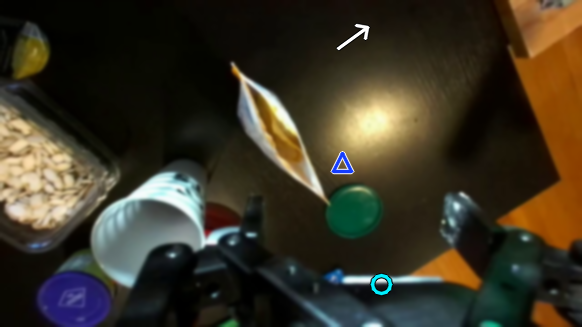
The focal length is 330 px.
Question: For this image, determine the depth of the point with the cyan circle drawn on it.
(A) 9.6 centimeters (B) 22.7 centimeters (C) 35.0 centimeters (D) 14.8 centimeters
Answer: (A)

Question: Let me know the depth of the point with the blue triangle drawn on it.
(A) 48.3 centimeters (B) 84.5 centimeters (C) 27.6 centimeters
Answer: (A)

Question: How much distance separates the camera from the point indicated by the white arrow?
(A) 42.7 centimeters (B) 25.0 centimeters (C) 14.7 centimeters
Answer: (A)

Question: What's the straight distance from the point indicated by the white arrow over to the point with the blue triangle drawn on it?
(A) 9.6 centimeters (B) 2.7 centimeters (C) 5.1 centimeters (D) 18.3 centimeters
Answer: (D)

